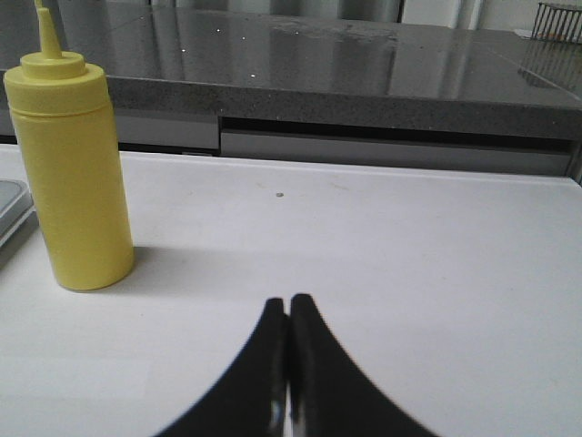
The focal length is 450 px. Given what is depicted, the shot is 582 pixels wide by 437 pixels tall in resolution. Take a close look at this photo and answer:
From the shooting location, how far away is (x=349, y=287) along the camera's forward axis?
0.375 m

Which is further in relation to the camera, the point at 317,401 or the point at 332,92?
the point at 332,92

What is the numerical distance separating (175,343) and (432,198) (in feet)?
1.102

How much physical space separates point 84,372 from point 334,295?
0.188 m

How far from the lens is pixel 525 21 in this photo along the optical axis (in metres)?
1.040

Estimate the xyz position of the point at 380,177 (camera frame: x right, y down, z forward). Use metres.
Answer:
(0.114, -0.037, 0.554)

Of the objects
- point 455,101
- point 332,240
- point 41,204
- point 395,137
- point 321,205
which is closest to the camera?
point 41,204

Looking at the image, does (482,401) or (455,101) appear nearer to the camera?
(482,401)

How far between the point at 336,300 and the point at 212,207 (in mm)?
182

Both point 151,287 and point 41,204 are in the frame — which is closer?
point 41,204

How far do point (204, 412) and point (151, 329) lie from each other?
27.6cm

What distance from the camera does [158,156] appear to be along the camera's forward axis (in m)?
0.573

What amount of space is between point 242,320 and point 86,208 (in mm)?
138

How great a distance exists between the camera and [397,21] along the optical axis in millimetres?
1062

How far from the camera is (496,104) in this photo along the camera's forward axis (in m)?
0.528

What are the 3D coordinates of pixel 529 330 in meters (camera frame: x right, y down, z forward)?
(0.184, 0.093, 0.344)

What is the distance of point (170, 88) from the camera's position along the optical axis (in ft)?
1.740

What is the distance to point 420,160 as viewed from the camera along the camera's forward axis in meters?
0.587

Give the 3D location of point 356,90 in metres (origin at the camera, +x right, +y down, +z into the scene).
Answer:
(0.083, -0.142, 0.542)

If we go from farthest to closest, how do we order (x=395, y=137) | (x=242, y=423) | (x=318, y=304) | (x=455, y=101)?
(x=395, y=137)
(x=455, y=101)
(x=318, y=304)
(x=242, y=423)

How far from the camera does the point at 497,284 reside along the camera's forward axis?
39.0cm

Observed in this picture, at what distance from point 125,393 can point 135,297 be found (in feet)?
0.286

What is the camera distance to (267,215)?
466mm
